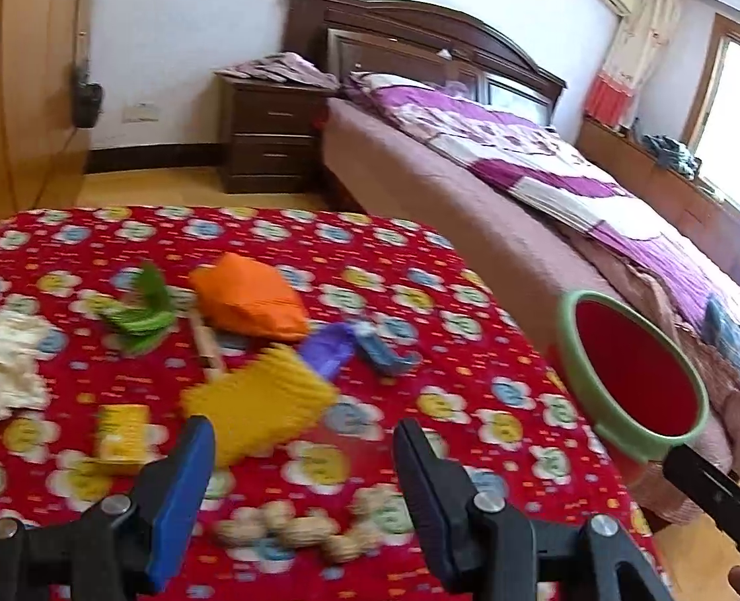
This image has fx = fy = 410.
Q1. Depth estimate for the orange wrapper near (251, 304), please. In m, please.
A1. Estimated at 0.289 meters.

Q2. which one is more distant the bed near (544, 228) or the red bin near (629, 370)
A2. Probably the bed.

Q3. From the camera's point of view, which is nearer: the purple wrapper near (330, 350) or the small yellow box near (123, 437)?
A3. The small yellow box is closer to the camera.

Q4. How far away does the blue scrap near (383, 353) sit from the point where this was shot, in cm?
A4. Looks like 31.7 centimeters.

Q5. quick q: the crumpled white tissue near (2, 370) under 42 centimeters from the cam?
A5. Yep.

